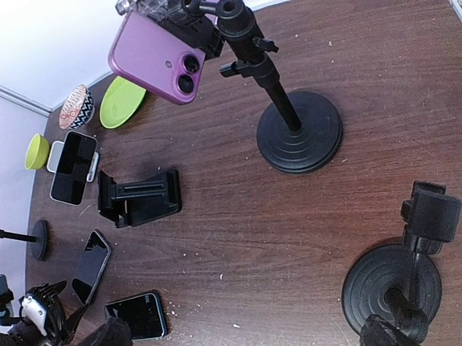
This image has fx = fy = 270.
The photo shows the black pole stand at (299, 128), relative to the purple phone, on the right.
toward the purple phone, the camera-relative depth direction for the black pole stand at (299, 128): closer
